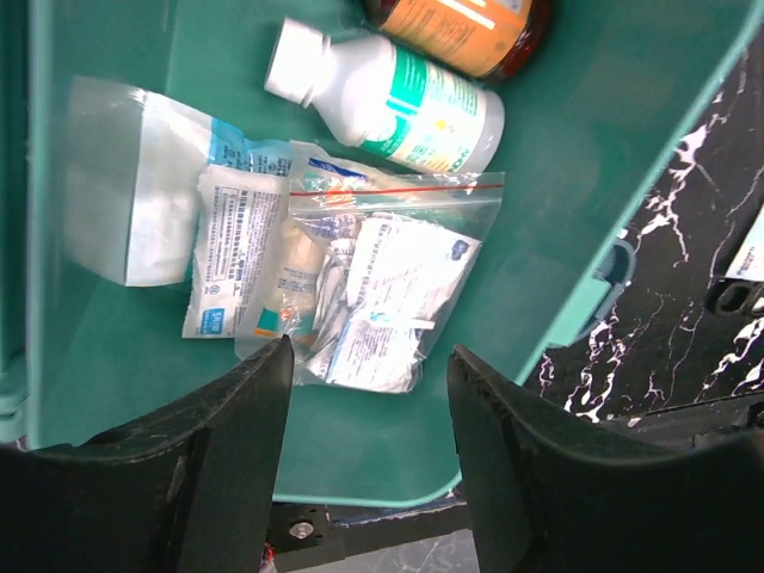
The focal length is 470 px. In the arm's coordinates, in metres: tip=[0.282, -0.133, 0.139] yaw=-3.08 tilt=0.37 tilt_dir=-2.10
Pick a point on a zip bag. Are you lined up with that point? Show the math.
Zip bag: at (371, 281)
Where the gripper would land: (341, 261)
Error right in the image ≈ 0.012 m
Error up in the image ≈ -0.010 m
Image right, in the arm's axes = (cos(yaw), sin(yaw)) = (cos(-3.08), sin(-3.08)) = (-0.998, -0.062)
Image up, in the arm's axes = (-sin(yaw), cos(yaw)) = (0.062, -0.998)
Move = error right · image right + error up · image up = 0.012 · (-0.998, -0.062) + (-0.010) · (0.062, -0.998) = (-0.013, 0.009) m
Goal = tip + move = (0.282, -0.133) + (-0.013, 0.009) = (0.269, -0.124) m
Length of the move = √((-0.013)² + 0.009²) = 0.016 m
Lined up (within 0.02 m)? 0.016 < 0.02, so yes
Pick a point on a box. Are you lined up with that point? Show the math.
Box: at (561, 156)
Where the gripper would land: (341, 261)
Error right in the image ≈ 0.078 m
Error up in the image ≈ 0.046 m
Image right, in the arm's axes = (cos(yaw), sin(yaw)) = (cos(-3.08), sin(-3.08)) = (-0.998, -0.062)
Image up, in the arm's axes = (-sin(yaw), cos(yaw)) = (0.062, -0.998)
Move = error right · image right + error up · image up = 0.078 · (-0.998, -0.062) + 0.046 · (0.062, -0.998) = (-0.075, -0.051) m
Goal = tip + move = (0.282, -0.133) + (-0.075, -0.051) = (0.207, -0.184) m
Length of the move = √((-0.075)² + (-0.051)²) = 0.091 m
Lined up (within 0.02 m)? 0.091 ≥ 0.02, so no
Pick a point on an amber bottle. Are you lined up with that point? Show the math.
Amber bottle: at (460, 18)
Where the gripper would land: (341, 261)
Error right in the image ≈ 0.050 m
Error up in the image ≈ 0.088 m
Image right, in the arm's axes = (cos(yaw), sin(yaw)) = (cos(-3.08), sin(-3.08)) = (-0.998, -0.062)
Image up, in the arm's axes = (-sin(yaw), cos(yaw)) = (0.062, -0.998)
Move = error right · image right + error up · image up = 0.050 · (-0.998, -0.062) + 0.088 · (0.062, -0.998) = (-0.044, -0.091) m
Goal = tip + move = (0.282, -0.133) + (-0.044, -0.091) = (0.238, -0.224) m
Length of the move = √((-0.044)² + (-0.091)²) = 0.101 m
Lined up (within 0.02 m)? 0.101 ≥ 0.02, so no
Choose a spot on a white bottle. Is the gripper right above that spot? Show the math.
White bottle: at (394, 100)
Where the gripper would land: (341, 261)
Error right in the image ≈ 0.026 m
Error up in the image ≈ 0.061 m
Image right, in the arm's axes = (cos(yaw), sin(yaw)) = (cos(-3.08), sin(-3.08)) = (-0.998, -0.062)
Image up, in the arm's axes = (-sin(yaw), cos(yaw)) = (0.062, -0.998)
Move = error right · image right + error up · image up = 0.026 · (-0.998, -0.062) + 0.061 · (0.062, -0.998) = (-0.022, -0.062) m
Goal = tip + move = (0.282, -0.133) + (-0.022, -0.062) = (0.260, -0.195) m
Length of the move = √((-0.022)² + (-0.062)²) = 0.066 m
Lined up (within 0.02 m)? 0.066 ≥ 0.02, so no
